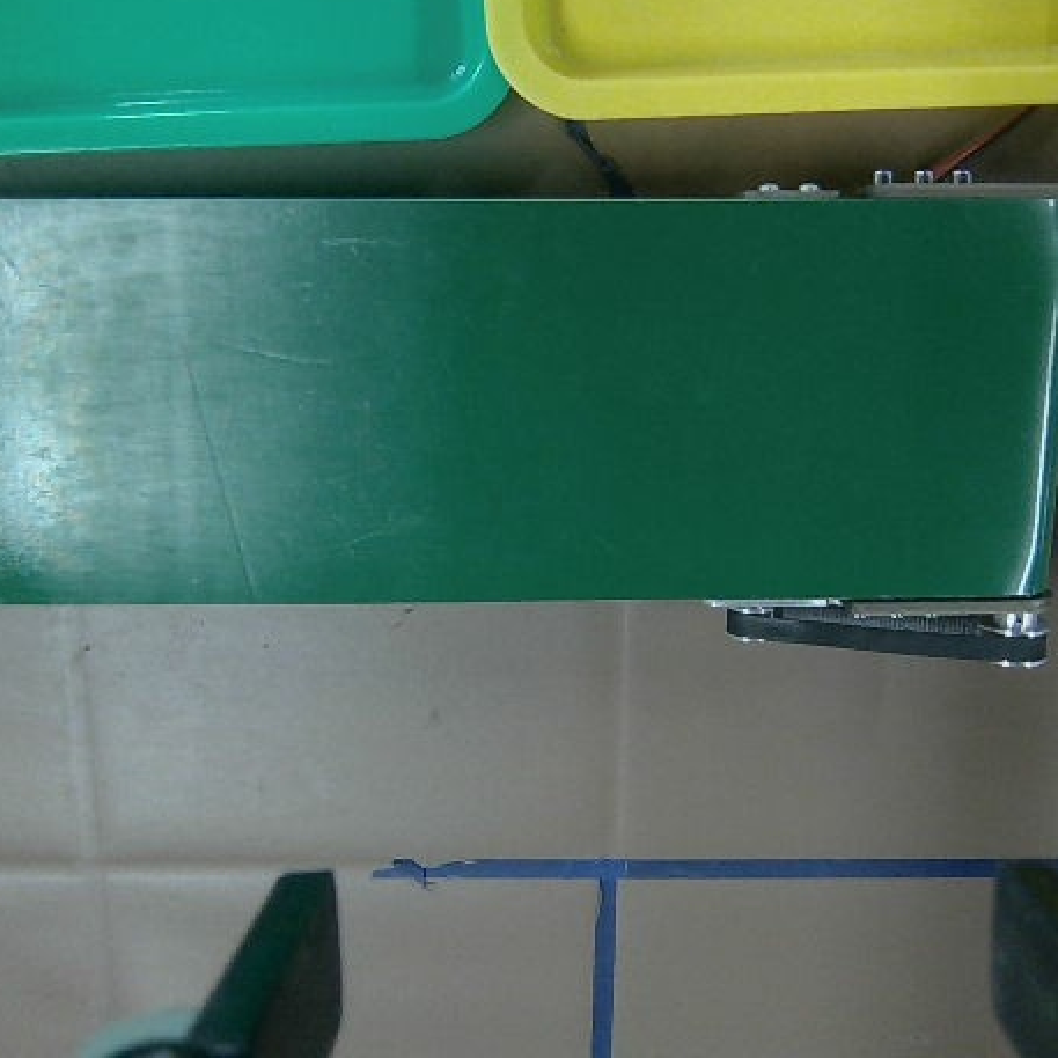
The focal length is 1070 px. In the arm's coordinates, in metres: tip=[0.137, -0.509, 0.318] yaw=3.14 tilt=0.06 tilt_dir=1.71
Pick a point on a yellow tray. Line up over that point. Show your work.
Yellow tray: pixel (600, 28)
Spot straight below the gripper: (609, 556)
Error right in the picture ~ 0.001 m
Error up in the picture ~ 0.203 m
Picture right, in the arm's axes = (cos(yaw), sin(yaw)) = (cos(3.14), sin(3.14)) = (-1.000, 0.002)
Picture up, in the arm's axes = (-sin(yaw), cos(yaw)) = (-0.002, -1.000)
Move = error right * picture right + error up * picture up = 0.001 * (-1.000, 0.002) + 0.203 * (-0.002, -1.000) = (-0.001, -0.203) m
Goal = tip + move = (0.137, -0.509) + (-0.001, -0.203) = (0.136, -0.712) m
Distance to move = sqrt((-0.001)**2 + (-0.203)**2) = 0.203 m
Lined up to begin with (within 0.02 m)? 0.203 >= 0.02, so no
